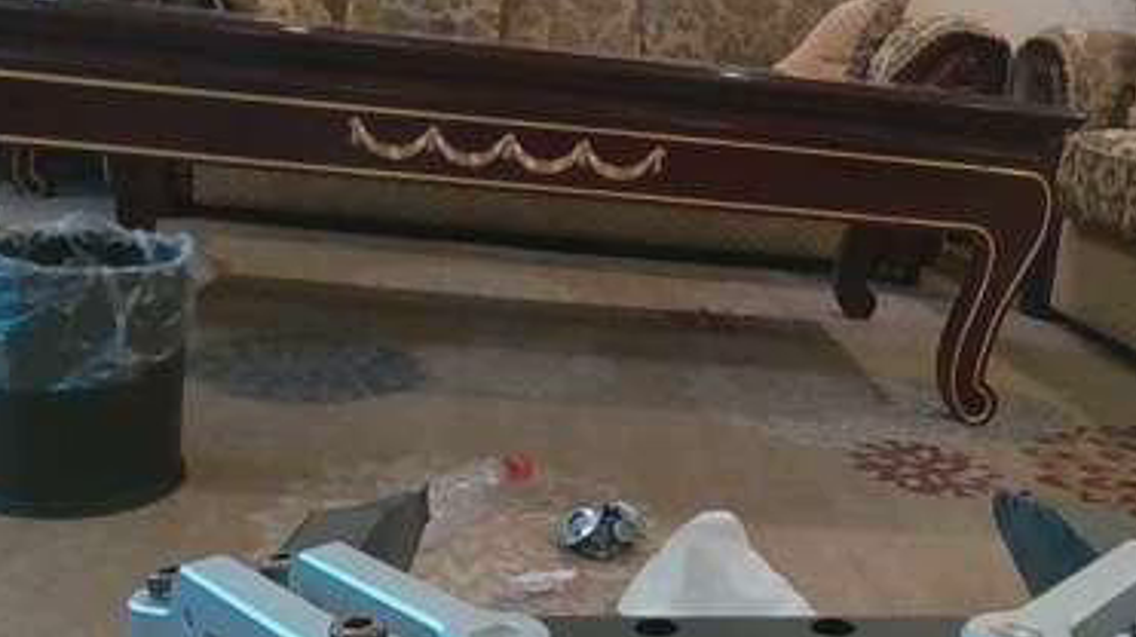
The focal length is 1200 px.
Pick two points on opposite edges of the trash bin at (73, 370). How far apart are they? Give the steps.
Real span ≈ 33.6 cm
Edge pixels: (73, 218), (73, 516)
Span in the image = 516 − 218 = 298 px
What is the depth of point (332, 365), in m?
1.846
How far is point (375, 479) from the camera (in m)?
1.414
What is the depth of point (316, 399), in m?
1.671
